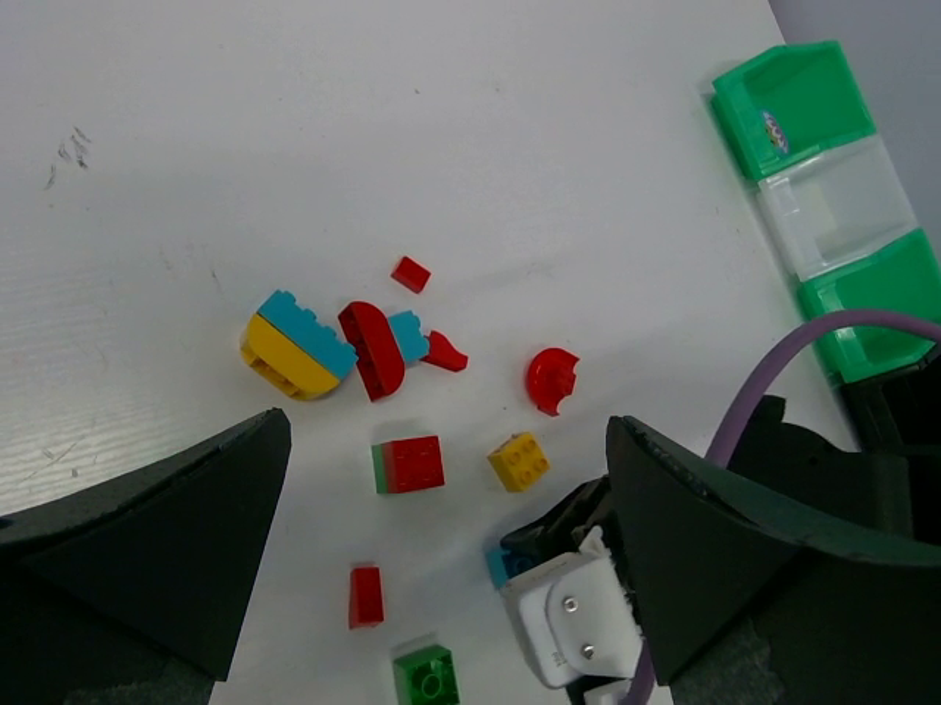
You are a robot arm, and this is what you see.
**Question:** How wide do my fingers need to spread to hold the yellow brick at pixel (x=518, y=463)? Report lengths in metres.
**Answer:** About 0.037 metres.

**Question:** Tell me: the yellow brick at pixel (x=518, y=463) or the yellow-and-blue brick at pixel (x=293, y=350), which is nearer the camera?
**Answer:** The yellow-and-blue brick is nearer.

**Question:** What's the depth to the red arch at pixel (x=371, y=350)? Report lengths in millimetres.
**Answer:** It's 362 millimetres away.

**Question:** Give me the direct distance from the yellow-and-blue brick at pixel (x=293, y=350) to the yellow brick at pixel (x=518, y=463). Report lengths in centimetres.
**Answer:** Around 17.4 centimetres, point to point.

